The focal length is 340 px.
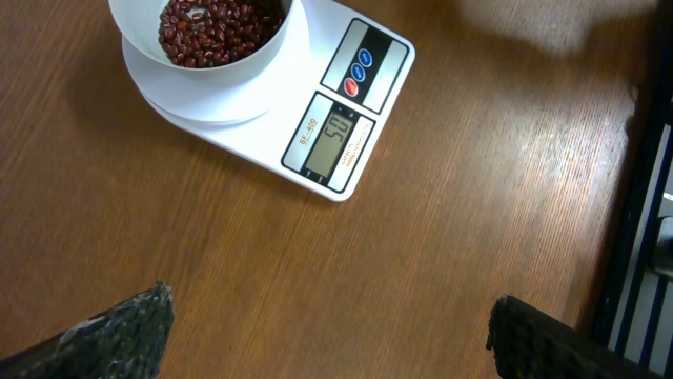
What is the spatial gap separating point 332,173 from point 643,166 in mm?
268

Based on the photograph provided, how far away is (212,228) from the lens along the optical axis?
28.0 cm

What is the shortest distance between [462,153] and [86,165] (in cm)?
32.0

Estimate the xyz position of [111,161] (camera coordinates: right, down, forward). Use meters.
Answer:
(-0.190, -0.024, 0.285)

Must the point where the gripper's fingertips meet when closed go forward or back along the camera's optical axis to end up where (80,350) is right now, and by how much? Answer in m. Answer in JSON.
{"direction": "back", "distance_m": 0.034}

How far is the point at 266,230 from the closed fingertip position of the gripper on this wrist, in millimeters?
195

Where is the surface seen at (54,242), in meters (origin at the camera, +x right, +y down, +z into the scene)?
(-0.230, 0.043, 0.274)

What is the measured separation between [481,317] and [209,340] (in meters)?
0.220

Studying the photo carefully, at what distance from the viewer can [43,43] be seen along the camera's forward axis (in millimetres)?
298

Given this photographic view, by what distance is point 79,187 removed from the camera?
0.281 meters

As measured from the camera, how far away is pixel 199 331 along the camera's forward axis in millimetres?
269

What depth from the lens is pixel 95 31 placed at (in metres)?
0.301

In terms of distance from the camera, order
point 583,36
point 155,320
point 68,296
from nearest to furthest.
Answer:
point 155,320 < point 68,296 < point 583,36

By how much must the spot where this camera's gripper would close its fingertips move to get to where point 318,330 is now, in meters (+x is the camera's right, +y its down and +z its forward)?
(-0.014, 0.078, 0.177)

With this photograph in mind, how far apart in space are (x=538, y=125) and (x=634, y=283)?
5.80 inches

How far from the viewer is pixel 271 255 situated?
27.9 cm

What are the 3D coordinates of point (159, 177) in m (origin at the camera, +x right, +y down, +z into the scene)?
(-0.149, -0.011, 0.285)

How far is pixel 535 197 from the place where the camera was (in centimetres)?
29.5

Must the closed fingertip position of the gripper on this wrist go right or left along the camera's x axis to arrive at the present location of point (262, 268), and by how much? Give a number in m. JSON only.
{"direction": "left", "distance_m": 0.060}

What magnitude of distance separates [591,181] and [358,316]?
23.6 cm

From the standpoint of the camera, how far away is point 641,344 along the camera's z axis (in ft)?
0.858

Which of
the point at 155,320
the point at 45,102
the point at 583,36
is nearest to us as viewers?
the point at 155,320

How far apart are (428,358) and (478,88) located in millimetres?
235

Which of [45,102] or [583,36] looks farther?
[583,36]

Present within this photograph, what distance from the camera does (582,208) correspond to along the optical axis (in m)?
0.295

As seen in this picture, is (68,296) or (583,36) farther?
(583,36)
